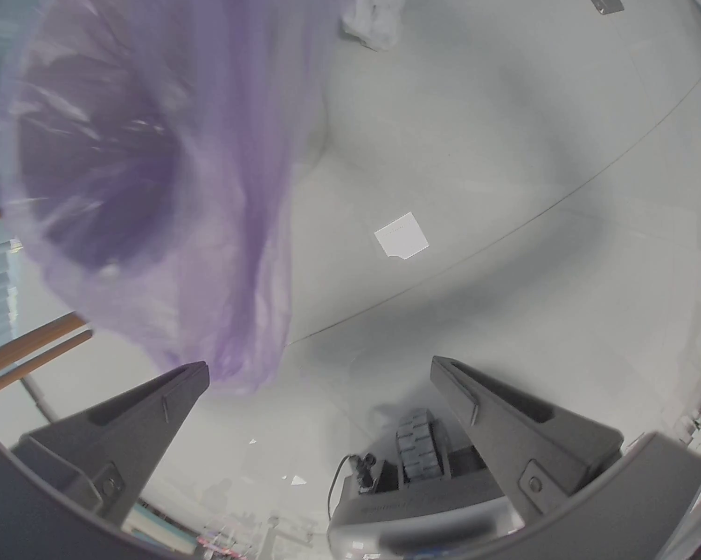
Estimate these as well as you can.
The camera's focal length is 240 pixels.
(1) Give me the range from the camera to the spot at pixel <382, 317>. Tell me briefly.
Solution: The depth of the spot at pixel <382, 317> is 35.8 centimeters.
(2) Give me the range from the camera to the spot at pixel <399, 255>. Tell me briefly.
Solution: The depth of the spot at pixel <399, 255> is 32.0 centimeters.
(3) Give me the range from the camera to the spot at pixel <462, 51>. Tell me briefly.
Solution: The depth of the spot at pixel <462, 51> is 20.8 centimeters.
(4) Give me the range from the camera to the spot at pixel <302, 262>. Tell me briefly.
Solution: The depth of the spot at pixel <302, 262> is 33.1 centimeters.
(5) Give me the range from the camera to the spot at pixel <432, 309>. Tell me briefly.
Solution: The depth of the spot at pixel <432, 309> is 34.9 centimeters.
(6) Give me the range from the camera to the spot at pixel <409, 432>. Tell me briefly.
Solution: The depth of the spot at pixel <409, 432> is 36.3 centimeters.
